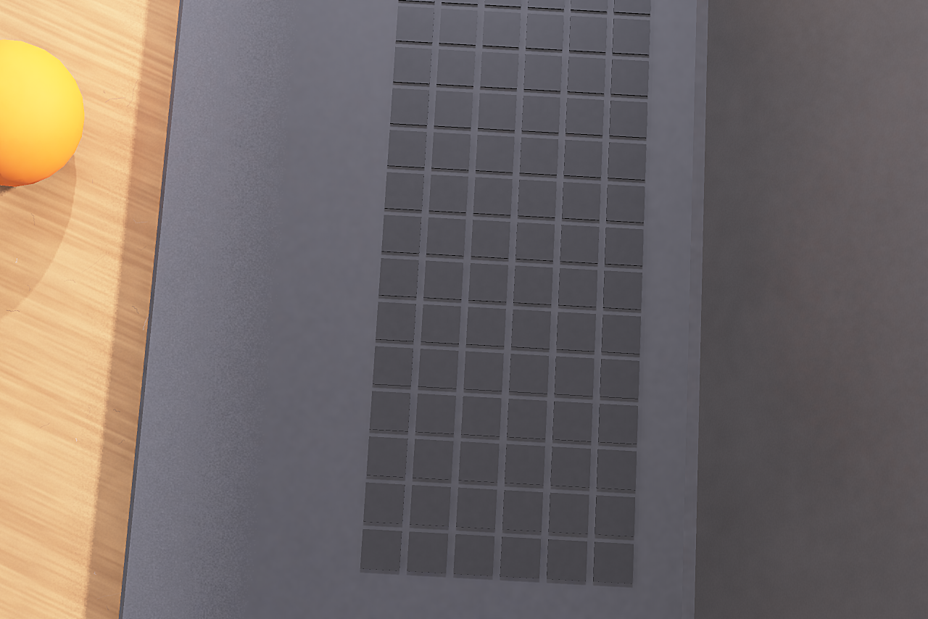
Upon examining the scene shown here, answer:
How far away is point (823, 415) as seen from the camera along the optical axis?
0.532m

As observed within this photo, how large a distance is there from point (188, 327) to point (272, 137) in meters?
0.090

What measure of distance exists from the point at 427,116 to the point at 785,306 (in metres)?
0.178

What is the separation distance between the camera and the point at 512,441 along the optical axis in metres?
0.608

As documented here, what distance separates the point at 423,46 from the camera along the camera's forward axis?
0.642 m

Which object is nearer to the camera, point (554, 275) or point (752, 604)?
point (752, 604)

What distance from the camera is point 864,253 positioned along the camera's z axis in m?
0.525

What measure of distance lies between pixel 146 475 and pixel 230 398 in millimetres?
47

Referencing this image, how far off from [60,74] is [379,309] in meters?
0.164

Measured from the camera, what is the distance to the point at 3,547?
60.9cm

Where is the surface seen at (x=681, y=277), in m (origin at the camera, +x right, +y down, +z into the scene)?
(0.093, -0.013, 0.623)

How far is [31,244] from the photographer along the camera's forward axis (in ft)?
2.081

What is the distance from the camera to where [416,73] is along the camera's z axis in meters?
0.638

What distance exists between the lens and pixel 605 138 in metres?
0.635

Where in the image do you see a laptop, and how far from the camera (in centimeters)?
(538,313), 61.8 centimeters

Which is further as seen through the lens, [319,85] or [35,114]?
[319,85]

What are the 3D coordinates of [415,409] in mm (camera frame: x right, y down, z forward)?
(-20, 42, 610)

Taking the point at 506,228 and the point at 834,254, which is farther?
the point at 506,228
